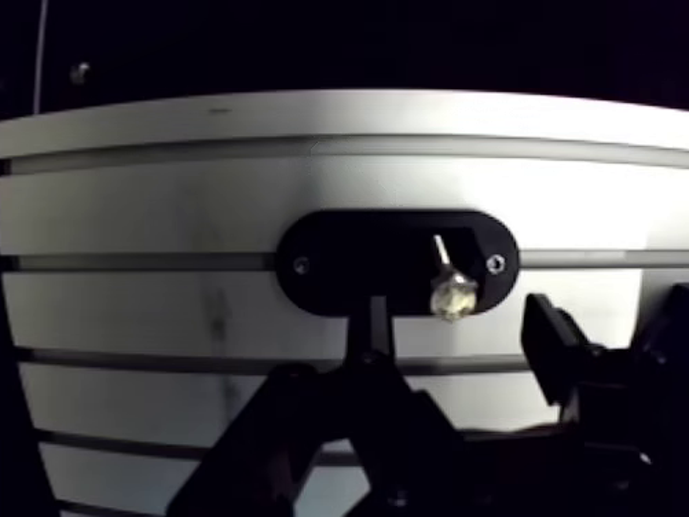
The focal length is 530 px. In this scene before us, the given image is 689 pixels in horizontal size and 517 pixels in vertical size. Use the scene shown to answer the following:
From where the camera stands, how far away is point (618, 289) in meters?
0.23

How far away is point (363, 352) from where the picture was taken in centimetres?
13.8

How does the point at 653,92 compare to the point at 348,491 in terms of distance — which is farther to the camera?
the point at 348,491

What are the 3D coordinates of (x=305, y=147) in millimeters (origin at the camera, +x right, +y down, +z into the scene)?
(-17, -48, 226)

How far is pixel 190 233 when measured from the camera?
0.752 ft

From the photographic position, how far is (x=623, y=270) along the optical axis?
22.6 cm

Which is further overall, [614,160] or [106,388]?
[106,388]

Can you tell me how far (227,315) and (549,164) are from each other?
160mm

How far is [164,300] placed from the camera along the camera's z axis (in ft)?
0.77

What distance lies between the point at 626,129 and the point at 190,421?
25.3 centimetres

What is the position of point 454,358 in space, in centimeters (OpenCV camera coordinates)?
(5.2, 4.7, 24.4)

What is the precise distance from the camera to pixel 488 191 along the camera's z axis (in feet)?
0.73

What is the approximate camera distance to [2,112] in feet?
0.73

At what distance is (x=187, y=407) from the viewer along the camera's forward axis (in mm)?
246

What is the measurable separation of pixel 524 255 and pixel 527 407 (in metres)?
0.08

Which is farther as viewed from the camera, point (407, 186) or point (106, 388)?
point (106, 388)

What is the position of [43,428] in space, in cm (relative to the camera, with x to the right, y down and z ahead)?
(-17.2, 9.5, 25.3)

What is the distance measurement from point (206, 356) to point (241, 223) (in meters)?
0.07

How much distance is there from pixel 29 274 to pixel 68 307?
2.8cm

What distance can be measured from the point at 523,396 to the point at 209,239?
6.49 inches

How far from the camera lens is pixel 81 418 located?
0.820 ft
